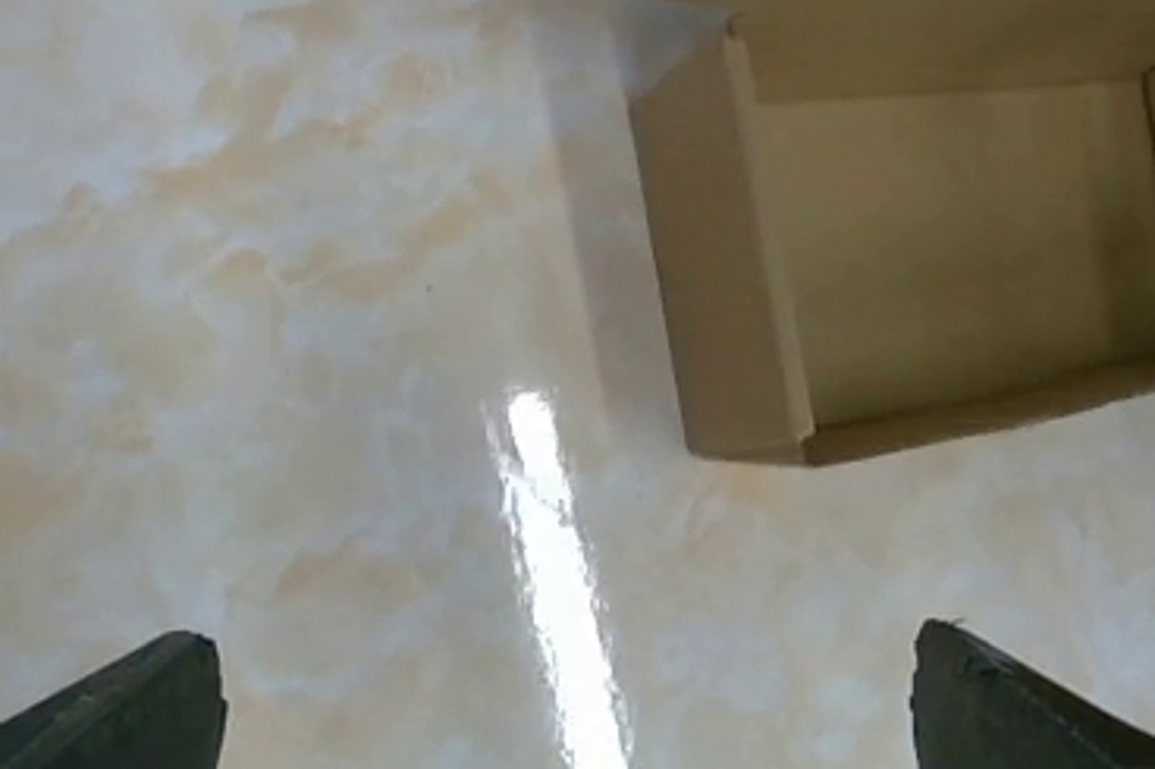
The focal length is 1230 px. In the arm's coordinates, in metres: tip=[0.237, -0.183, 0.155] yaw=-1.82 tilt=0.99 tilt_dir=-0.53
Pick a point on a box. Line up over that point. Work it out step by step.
Box: at (980, 177)
Spot straight below the gripper: (324, 623)
Offset right in the picture ≈ 0.187 m
Offset up in the picture ≈ 0.126 m
Picture right, in the arm's axes = (cos(yaw), sin(yaw)) = (cos(-1.82), sin(-1.82)) = (-0.247, -0.969)
Picture up, in the arm's axes = (-sin(yaw), cos(yaw)) = (0.969, -0.247)
Move = offset right × picture right + offset up × picture up = 0.187 × (-0.247, -0.969) + 0.126 × (0.969, -0.247) = (0.076, -0.212) m
Target = tip + move = (0.237, -0.183) + (0.076, -0.212) = (0.313, -0.395) m
Distance to move = √(0.076² + (-0.212)²) = 0.225 m
Lined up before the move (within 0.02 m)? 0.225 ≥ 0.02, so no
